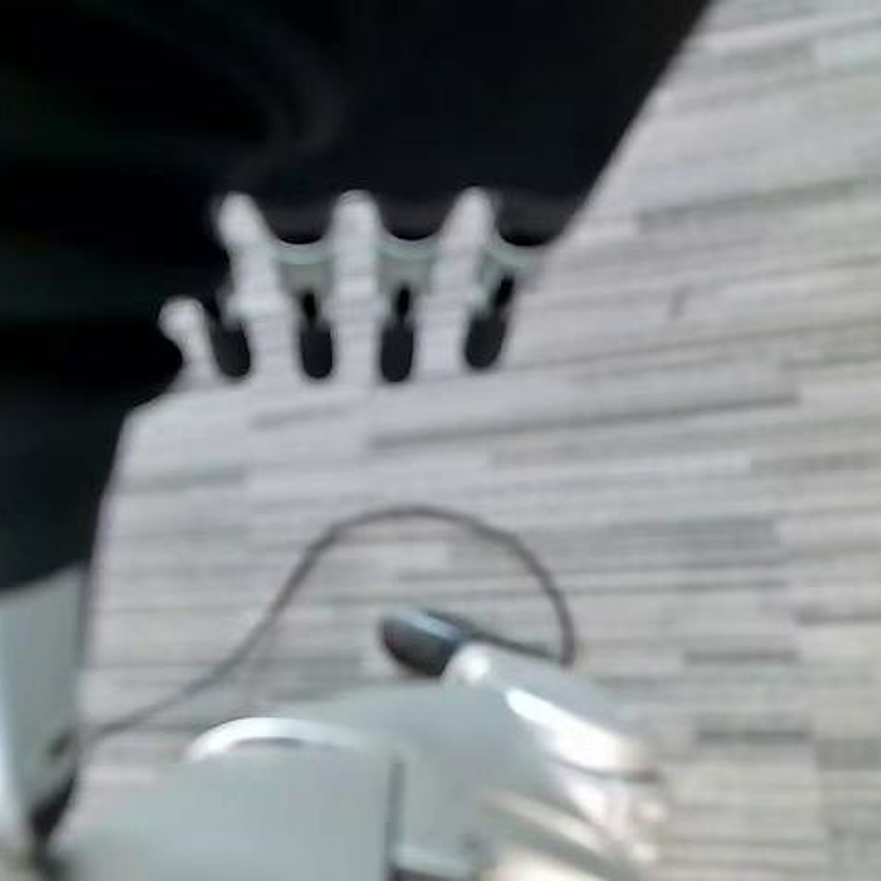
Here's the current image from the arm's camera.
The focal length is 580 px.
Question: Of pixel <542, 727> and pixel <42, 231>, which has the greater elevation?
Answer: Pixel <42, 231>

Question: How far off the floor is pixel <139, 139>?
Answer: Approximately 59.8 centimeters

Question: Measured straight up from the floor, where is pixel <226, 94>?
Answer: Approximately 59.6 centimeters

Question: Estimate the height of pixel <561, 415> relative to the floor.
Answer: Approximately 0.0 centimeters

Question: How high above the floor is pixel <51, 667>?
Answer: Approximately 52.7 centimeters

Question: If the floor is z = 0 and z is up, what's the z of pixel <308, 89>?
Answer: Approximately 58.7 centimeters

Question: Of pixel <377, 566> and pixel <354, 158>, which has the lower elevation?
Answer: Pixel <377, 566>

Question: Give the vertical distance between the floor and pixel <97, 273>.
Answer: Approximately 59.2 centimeters

